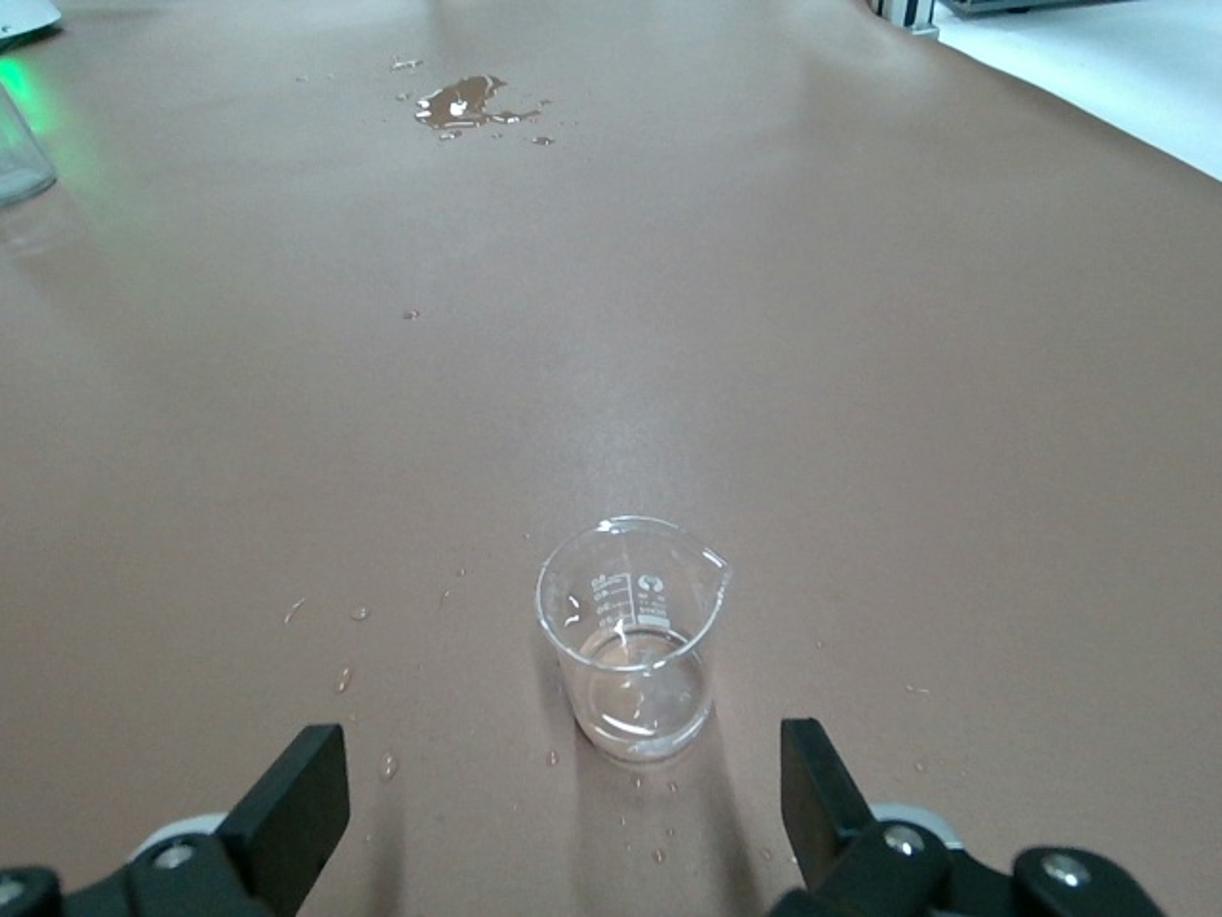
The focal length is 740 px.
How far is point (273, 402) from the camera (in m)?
0.367
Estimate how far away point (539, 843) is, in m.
0.211
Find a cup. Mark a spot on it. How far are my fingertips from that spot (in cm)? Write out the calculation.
Where the fingertips would meet: pixel (567, 730), depth ≈ 16.4 cm
Cup: pixel (631, 597), depth ≈ 26.8 cm
Ahead = object depth − fingertip depth = 26.8 − 16.4 = 10.4 cm
Right of the fingertips ≈ 1.6 cm
Down from the fingertips ≈ -1.1 cm
Straight-line distance = √(ahead² + right² + down²) = √(10.4² + 1.6² + (-1.1)²) = 10.6 cm
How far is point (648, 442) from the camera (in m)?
0.323
